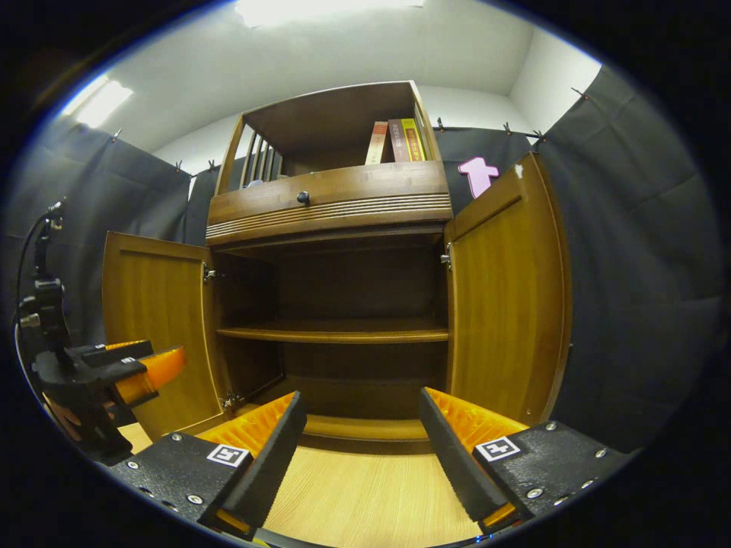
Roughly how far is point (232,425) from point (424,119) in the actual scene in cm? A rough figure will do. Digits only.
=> 69
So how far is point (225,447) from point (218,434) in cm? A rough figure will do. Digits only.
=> 2
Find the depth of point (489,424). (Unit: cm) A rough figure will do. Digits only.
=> 8
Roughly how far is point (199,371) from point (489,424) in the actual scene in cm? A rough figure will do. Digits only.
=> 62
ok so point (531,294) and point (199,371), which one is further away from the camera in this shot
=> point (199,371)
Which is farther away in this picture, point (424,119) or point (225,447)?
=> point (424,119)
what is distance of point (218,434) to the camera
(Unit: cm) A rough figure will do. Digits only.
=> 7
